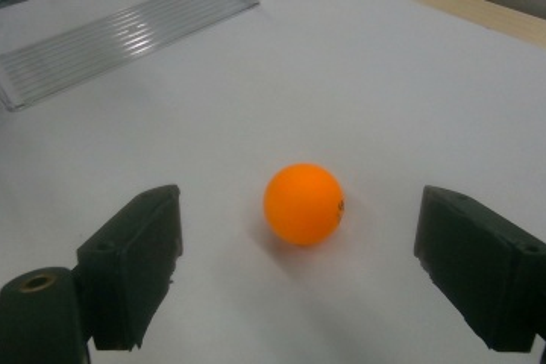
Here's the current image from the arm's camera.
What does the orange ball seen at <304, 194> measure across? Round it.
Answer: 4 cm
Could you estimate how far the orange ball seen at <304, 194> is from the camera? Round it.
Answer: 15 cm
